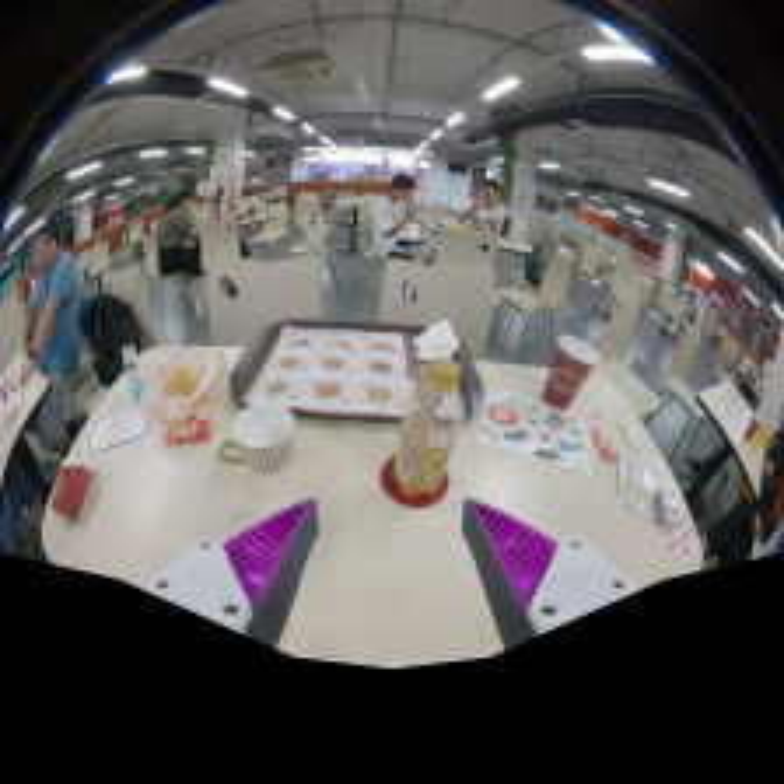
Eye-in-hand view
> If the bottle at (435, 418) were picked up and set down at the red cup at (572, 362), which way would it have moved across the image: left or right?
right
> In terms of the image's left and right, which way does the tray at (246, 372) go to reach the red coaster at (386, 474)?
right
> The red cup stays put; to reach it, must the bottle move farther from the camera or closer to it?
farther
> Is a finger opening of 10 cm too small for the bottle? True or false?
False.
